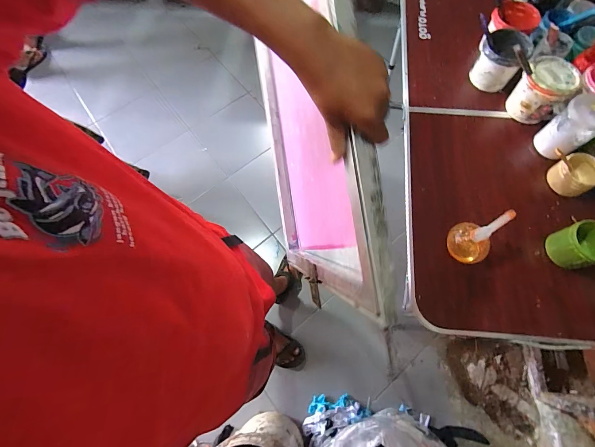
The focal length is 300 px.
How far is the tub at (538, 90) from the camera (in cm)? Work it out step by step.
Endpoints: (509, 118), (570, 63)
Real size ≈ 22.2 cm
Size in pixels = √((570 - 509)² + (118 - 63)²) = 82 px
Distance from the camera = focal length × real size / size in pixels = 300 × 22.2 / 82 = 81.2 cm
